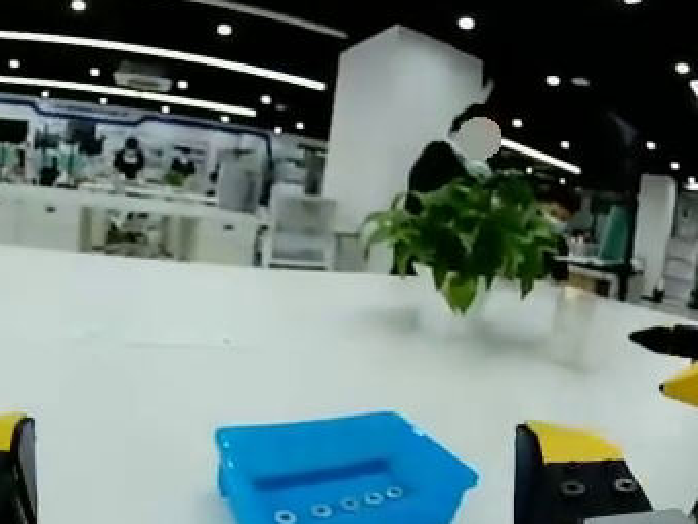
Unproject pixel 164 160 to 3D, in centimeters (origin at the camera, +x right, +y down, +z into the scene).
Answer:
(-220.2, -120.5, 475.3)

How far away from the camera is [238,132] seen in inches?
197.82

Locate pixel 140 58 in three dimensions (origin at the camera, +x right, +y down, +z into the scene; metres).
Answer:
(-2.487, -2.466, 4.370)

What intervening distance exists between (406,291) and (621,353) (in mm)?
625

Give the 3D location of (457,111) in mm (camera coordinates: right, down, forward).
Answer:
(950, -1237, 3425)

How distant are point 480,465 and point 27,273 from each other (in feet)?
2.776

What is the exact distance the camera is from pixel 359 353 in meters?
0.681

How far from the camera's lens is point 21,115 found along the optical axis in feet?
13.602

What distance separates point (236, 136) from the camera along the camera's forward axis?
502.2 centimetres

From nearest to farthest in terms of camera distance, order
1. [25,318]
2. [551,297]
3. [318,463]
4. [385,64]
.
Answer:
[318,463], [25,318], [551,297], [385,64]

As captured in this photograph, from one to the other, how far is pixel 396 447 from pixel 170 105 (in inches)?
209.22

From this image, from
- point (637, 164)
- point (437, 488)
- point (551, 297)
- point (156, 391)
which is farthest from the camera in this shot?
point (637, 164)

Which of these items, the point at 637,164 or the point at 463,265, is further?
the point at 637,164

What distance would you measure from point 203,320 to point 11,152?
5.356m

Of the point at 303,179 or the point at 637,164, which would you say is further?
the point at 303,179

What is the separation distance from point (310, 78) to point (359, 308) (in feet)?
15.142

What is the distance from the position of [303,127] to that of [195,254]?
2.931m

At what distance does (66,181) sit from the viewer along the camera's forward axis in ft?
14.511

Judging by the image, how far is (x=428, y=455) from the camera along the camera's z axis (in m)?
0.334

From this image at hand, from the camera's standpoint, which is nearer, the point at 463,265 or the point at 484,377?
the point at 484,377

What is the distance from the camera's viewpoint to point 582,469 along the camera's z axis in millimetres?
85

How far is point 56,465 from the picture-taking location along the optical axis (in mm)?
255

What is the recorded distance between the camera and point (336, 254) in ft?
10.652
